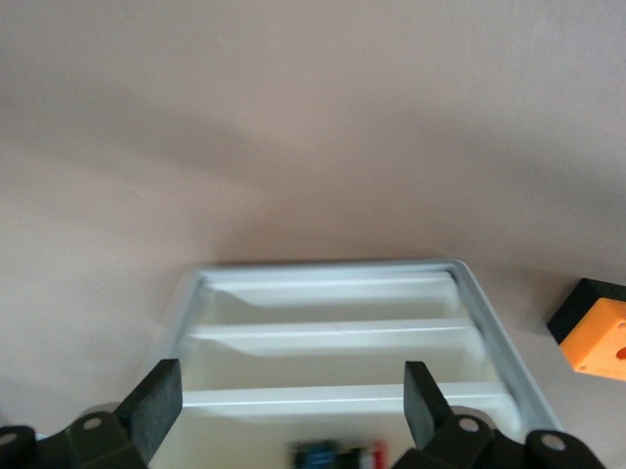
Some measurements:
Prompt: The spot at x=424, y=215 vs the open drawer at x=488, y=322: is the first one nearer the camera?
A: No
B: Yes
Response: A

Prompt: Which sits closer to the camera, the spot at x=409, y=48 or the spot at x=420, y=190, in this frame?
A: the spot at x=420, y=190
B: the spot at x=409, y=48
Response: B

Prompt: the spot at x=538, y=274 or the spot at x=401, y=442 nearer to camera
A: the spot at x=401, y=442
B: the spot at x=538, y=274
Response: A

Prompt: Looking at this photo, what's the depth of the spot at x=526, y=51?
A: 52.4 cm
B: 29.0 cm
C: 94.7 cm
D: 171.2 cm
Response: B

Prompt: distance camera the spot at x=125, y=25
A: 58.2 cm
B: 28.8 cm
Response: B

